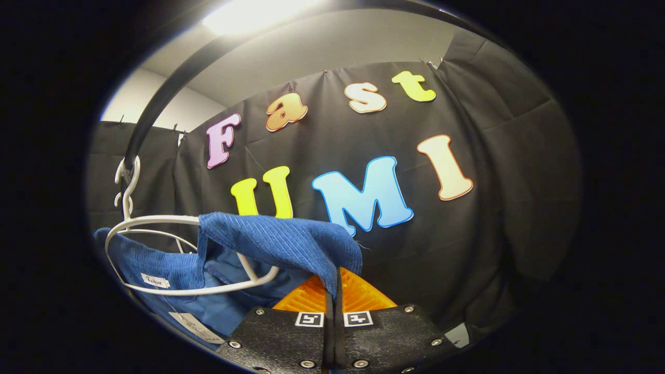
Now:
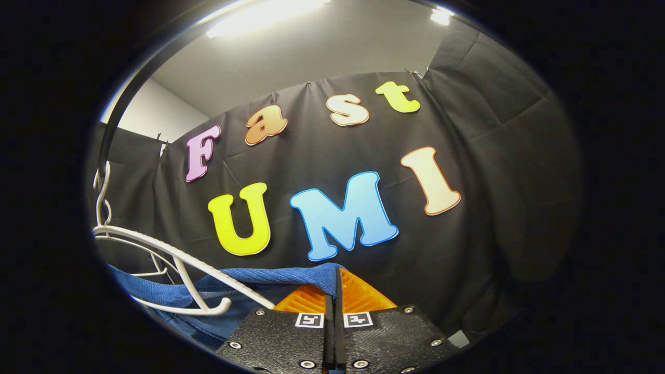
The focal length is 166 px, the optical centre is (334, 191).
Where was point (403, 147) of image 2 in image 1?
[419, 134]
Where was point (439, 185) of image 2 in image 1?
[453, 172]
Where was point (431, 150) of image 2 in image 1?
[446, 138]
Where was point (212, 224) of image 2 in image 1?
[235, 207]
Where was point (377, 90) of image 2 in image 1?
[393, 79]
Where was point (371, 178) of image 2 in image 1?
[389, 163]
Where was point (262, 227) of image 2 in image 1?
[284, 208]
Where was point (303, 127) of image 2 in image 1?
[322, 113]
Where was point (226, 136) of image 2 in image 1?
[246, 123]
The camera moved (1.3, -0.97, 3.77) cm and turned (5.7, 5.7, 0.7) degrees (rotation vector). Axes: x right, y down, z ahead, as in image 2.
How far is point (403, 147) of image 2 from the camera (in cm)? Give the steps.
Same point in image 1: (419, 134)
Lens distortion: too large to triangulate
Depth by eye: about 60.8 cm
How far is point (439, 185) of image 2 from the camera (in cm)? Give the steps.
Same point in image 1: (453, 172)
Lens distortion: too large to triangulate
Depth by eye: about 54.5 cm
